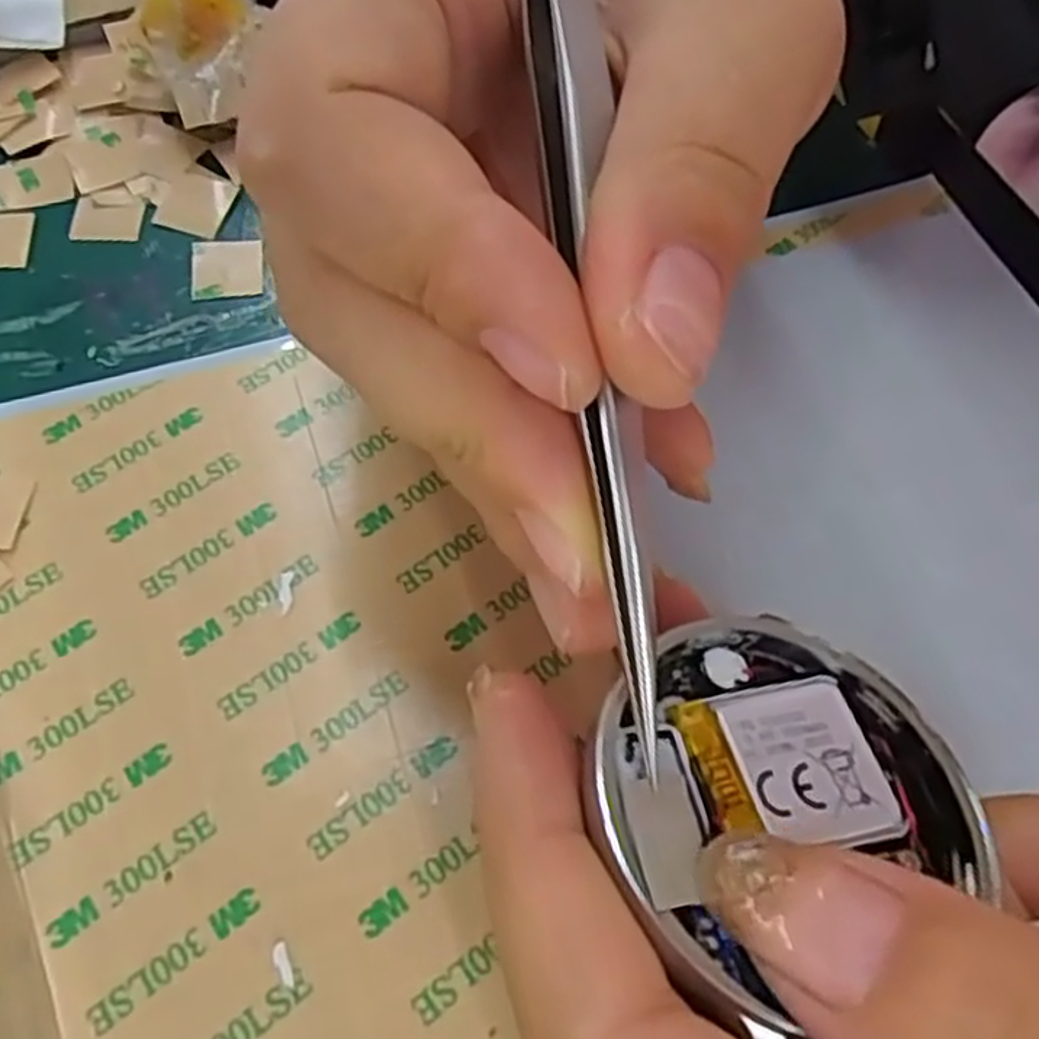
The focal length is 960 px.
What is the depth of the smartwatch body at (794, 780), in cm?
11.0
